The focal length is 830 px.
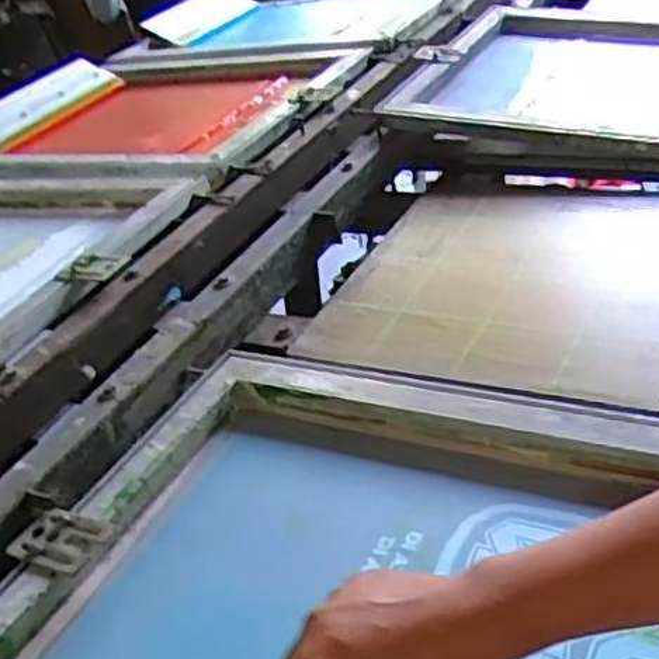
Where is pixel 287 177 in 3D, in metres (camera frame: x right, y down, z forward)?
(-0.056, -0.220, 1.229)

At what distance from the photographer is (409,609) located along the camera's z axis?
391mm

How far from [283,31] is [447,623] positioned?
1661 millimetres

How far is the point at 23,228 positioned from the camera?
1231 millimetres

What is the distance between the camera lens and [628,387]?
713 millimetres

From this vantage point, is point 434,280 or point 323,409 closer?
point 323,409

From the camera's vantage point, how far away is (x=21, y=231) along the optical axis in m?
1.216

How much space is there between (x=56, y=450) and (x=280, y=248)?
353 millimetres

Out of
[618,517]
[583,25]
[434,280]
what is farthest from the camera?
[583,25]

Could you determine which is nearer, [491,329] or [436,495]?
[436,495]

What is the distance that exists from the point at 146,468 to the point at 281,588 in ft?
0.597

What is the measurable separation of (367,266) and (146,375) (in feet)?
0.976

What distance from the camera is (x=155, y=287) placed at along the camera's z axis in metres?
1.009

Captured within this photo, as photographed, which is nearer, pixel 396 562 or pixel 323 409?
pixel 396 562

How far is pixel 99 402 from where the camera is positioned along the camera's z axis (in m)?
0.821

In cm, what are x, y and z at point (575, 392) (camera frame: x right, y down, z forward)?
(22.2, 5.7, 72.0)

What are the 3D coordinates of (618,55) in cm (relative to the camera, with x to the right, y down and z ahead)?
(48.0, -45.5, 132.7)

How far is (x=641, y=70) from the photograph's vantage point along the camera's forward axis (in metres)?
1.354

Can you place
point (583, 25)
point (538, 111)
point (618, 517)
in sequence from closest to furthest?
point (618, 517) → point (538, 111) → point (583, 25)

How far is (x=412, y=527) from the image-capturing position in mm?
642

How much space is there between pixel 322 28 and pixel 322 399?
1213mm

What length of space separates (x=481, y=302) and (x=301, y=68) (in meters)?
0.827

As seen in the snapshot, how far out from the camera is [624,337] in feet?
2.489
